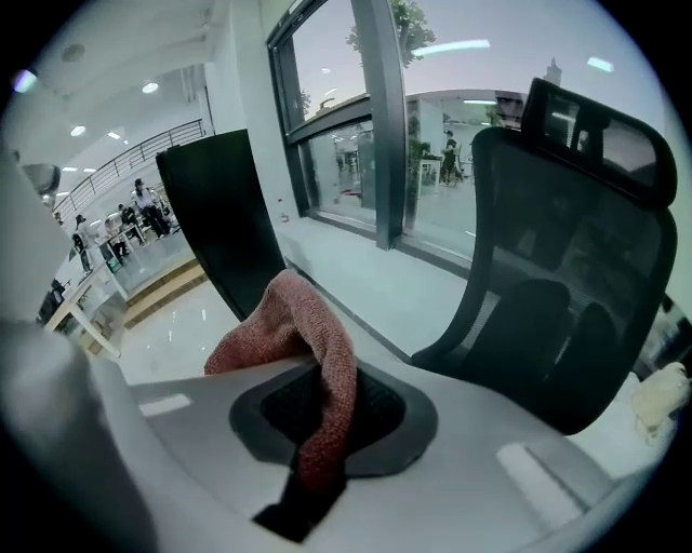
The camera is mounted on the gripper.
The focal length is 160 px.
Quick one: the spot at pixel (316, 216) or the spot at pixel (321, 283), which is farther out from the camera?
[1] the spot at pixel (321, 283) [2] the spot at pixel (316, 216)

2

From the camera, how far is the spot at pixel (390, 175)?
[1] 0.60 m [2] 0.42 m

1

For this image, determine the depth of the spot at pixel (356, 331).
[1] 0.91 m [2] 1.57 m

1

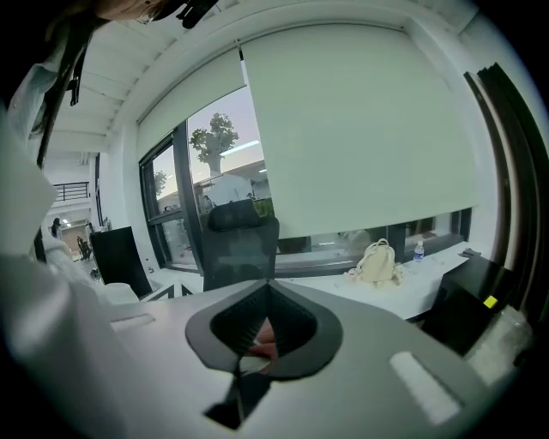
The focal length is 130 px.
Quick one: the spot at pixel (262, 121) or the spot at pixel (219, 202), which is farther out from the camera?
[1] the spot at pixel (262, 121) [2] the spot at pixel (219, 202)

2

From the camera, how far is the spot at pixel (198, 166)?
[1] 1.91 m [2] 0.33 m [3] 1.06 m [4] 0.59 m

3

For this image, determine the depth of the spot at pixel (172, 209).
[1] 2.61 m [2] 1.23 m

2

